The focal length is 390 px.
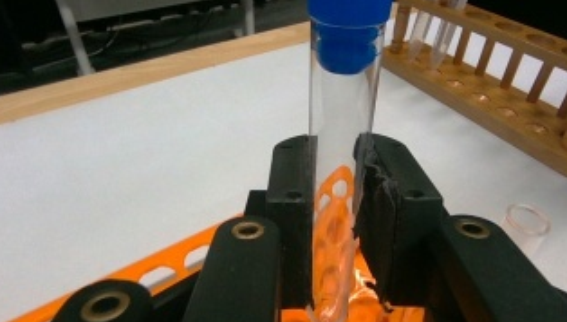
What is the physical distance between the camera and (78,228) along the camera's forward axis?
269mm

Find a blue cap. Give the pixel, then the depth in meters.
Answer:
[353,8], 0.057 meters

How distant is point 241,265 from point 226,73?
0.393m

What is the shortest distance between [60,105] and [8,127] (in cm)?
7.2

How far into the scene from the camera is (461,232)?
0.231ft

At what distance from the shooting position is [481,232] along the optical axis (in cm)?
7.1

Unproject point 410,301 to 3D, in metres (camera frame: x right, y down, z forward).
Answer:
(0.027, 0.030, 0.082)

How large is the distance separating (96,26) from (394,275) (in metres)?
2.275

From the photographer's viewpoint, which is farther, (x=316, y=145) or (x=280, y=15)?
(x=280, y=15)

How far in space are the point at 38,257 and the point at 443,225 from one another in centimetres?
26.0

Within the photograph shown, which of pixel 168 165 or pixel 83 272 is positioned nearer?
pixel 83 272

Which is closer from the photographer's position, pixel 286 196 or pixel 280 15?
pixel 286 196

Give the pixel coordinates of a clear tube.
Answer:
(342, 147)

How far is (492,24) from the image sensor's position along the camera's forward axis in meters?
0.327

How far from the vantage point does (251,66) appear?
17.69 inches

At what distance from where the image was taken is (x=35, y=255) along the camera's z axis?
0.253 meters

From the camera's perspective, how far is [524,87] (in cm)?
41.2

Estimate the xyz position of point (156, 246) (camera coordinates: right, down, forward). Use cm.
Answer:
(-8.2, 5.5, 25.8)

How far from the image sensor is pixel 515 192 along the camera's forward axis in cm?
29.2
